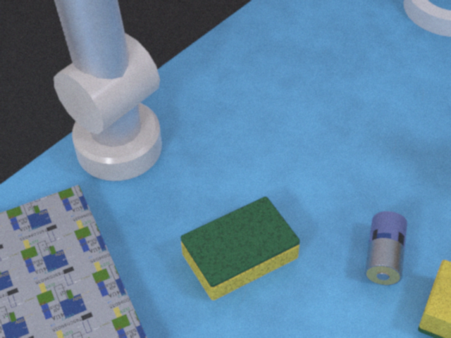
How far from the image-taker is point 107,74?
0.697 metres

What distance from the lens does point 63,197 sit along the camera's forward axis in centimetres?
74.2

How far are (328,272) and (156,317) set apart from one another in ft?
0.537

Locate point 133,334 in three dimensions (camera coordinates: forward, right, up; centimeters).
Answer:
(64.9, -7.8, -13.9)

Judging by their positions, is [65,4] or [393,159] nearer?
[65,4]

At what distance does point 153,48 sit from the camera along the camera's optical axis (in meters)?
2.051

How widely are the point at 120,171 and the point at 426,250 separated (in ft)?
1.010

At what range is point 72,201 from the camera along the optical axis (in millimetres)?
739

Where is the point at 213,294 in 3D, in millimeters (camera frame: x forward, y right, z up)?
(687, -11, -112)

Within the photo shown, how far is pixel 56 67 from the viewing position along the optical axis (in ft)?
6.593

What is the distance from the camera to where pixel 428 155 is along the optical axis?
0.802m

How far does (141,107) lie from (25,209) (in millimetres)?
162

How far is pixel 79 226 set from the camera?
0.721 metres

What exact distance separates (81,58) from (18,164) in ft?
3.855

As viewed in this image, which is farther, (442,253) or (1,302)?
(442,253)

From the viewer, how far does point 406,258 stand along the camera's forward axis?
723 millimetres

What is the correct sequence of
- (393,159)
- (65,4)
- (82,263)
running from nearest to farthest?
(65,4)
(82,263)
(393,159)
